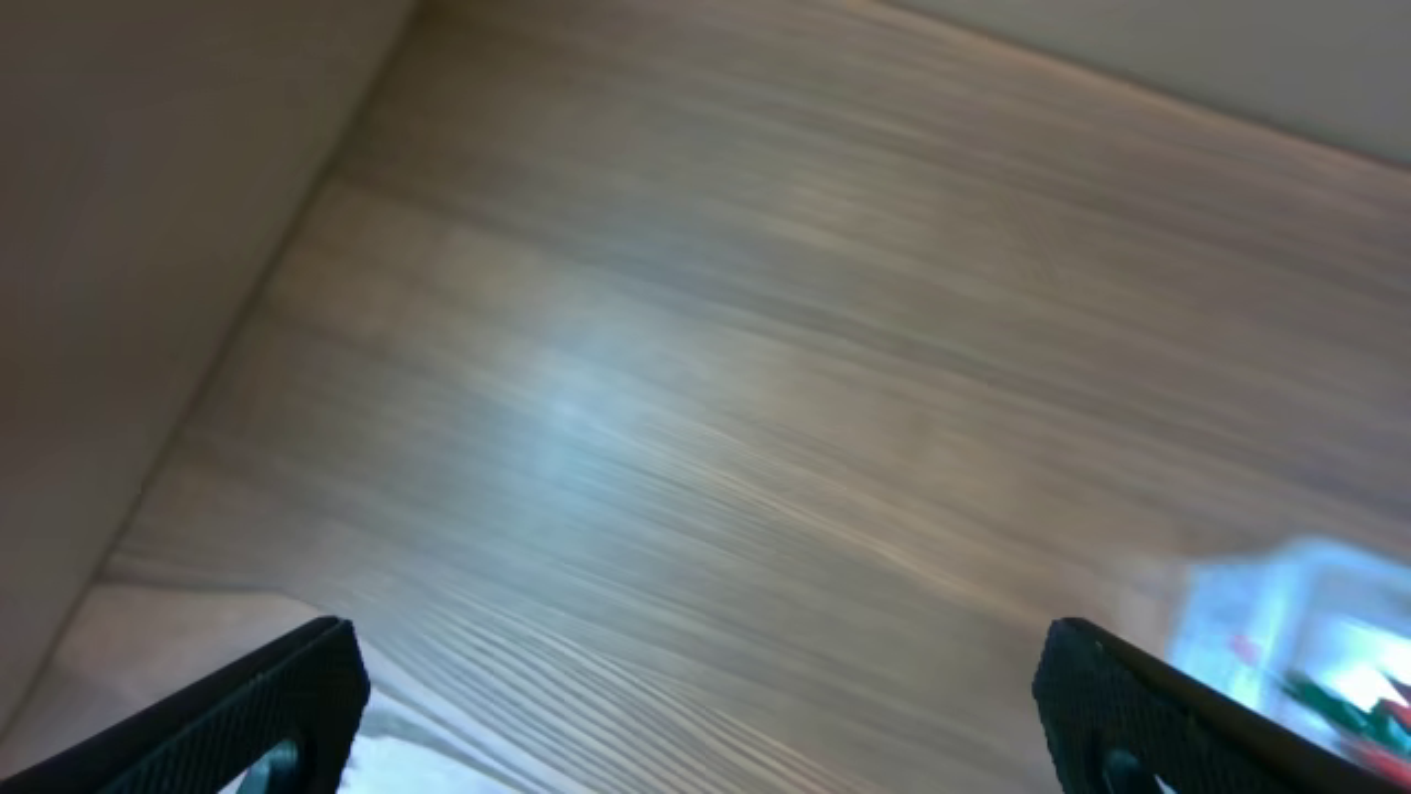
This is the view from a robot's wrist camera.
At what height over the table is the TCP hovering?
The drop is 36.3 cm.

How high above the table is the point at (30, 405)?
It's 10.5 cm up.

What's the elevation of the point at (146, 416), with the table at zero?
Its height is 3.1 cm.

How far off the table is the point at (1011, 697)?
It's 0.0 cm up.

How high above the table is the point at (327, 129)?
Its height is 1.7 cm.

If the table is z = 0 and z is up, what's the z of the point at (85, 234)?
It's 12.8 cm up.

